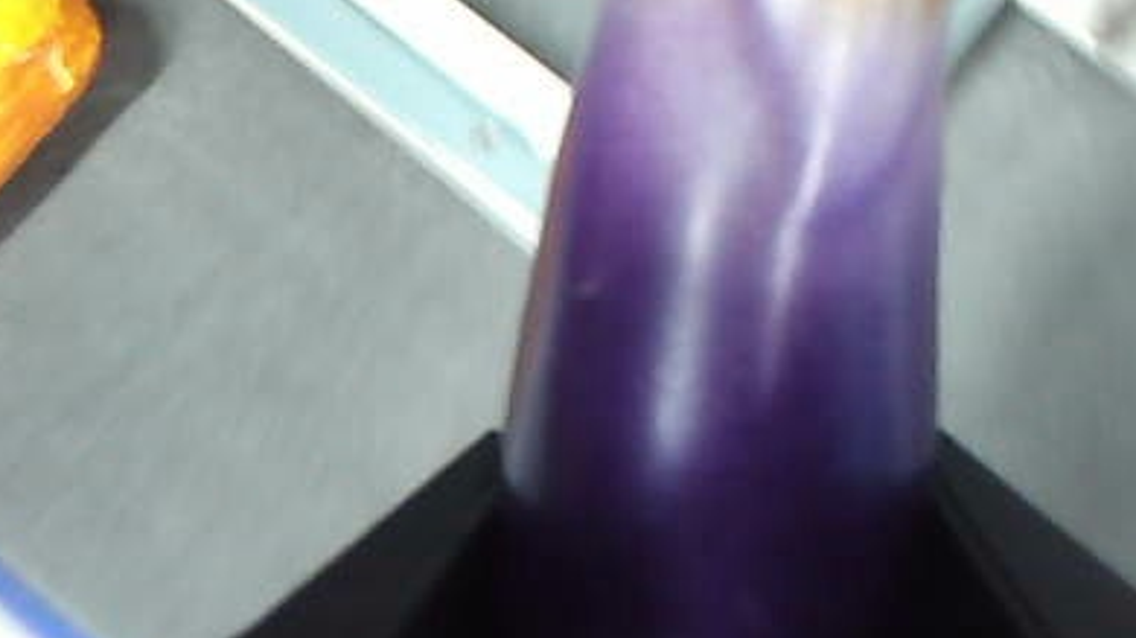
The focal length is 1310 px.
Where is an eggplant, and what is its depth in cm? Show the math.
Position in the image: (720, 429)
Edge pixels: (558, 174), (939, 190)
Size in pixels = sqrt((939 - 558)**2 + (190 - 174)**2) = 381 px
Physical size ~ 2.8 cm
Depth = focal length * physical size / size in pixels = 1310 * 2.8 / 381 = 9.6 cm
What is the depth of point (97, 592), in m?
0.35
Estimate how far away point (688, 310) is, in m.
0.09
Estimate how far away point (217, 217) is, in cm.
38.6
